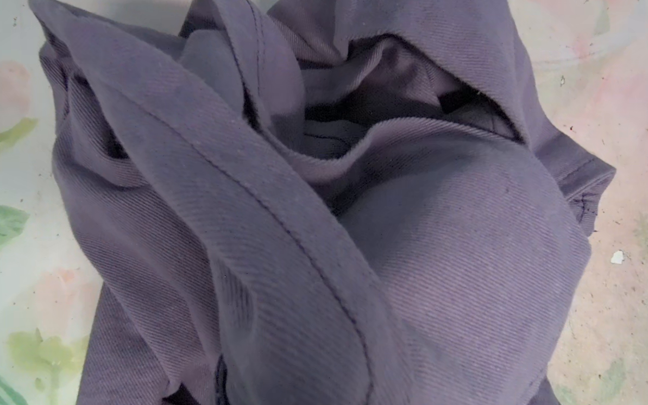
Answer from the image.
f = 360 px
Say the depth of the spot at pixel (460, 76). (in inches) 6.9in
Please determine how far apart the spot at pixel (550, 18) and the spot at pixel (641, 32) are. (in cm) 8.5cm
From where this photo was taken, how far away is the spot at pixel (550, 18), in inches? 12.5in
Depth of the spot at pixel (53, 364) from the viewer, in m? 0.208m
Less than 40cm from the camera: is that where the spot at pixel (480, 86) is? Yes
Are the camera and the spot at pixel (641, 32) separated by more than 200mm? Yes
